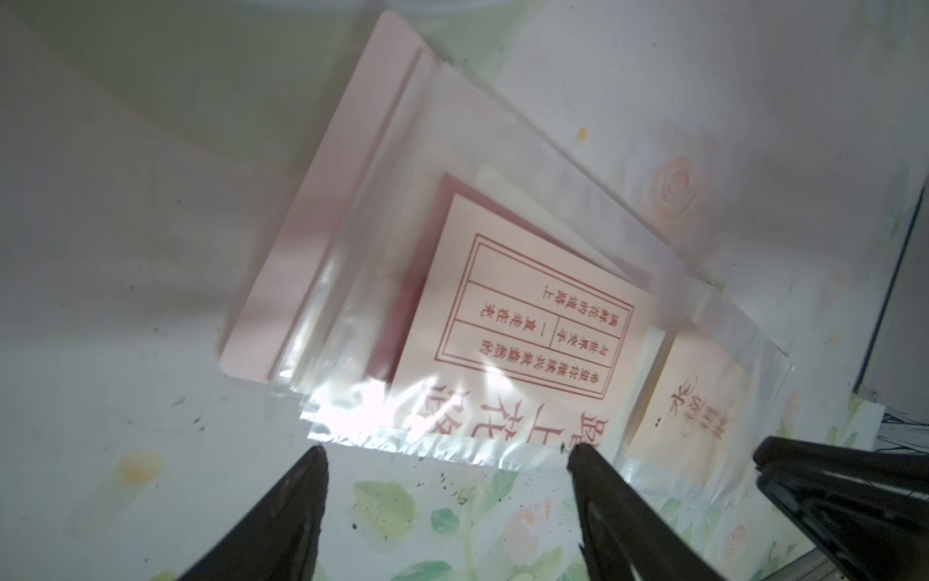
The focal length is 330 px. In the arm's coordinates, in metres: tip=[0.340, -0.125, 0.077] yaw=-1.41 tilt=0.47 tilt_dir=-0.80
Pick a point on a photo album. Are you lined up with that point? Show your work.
Photo album: at (312, 226)
Where the gripper would land: (408, 378)
Offset right in the picture ≈ -0.033 m
Offset up in the picture ≈ 0.063 m
Picture right, in the arm's axes = (cos(yaw), sin(yaw)) = (cos(-1.41), sin(-1.41)) = (0.160, -0.987)
Picture up, in the arm's axes = (-sin(yaw), cos(yaw)) = (0.987, 0.160)
Move = offset right · picture right + offset up · picture up = -0.033 · (0.160, -0.987) + 0.063 · (0.987, 0.160) = (0.057, 0.043) m
Target = tip + move = (0.340, -0.125) + (0.057, 0.043) = (0.397, -0.082) m
Distance to move = √(0.057² + 0.043²) = 0.071 m
Lined up (within 0.02 m)? 0.071 ≥ 0.02, so no
